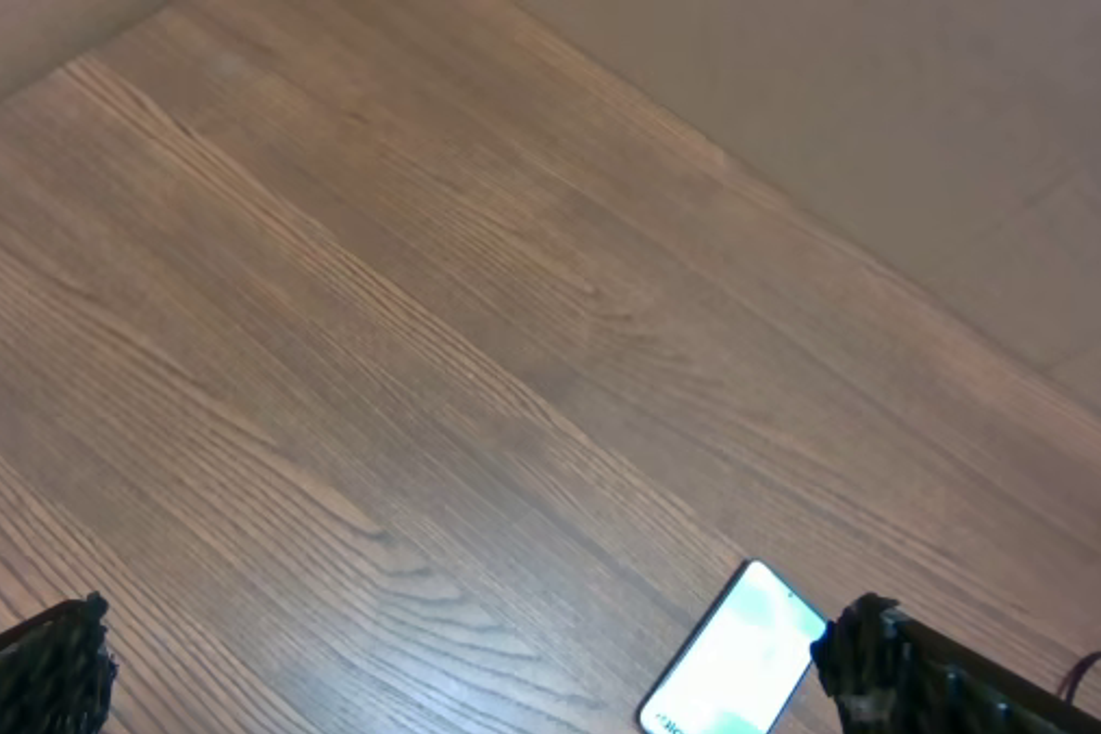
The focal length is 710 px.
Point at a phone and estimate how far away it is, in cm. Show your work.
Position in the image: (722, 693)
Edge pixels: (689, 642), (783, 709)
Span in pixels = √((783 - 689)² + (709 - 642)²) = 115 px
Actual span ≈ 7.9 cm
Depth = focal length × actual span / span in pixels = 710 × 7.9 / 115 = 48.8 cm
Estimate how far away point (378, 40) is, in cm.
68.2
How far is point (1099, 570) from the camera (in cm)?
60.2
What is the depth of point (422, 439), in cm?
51.8
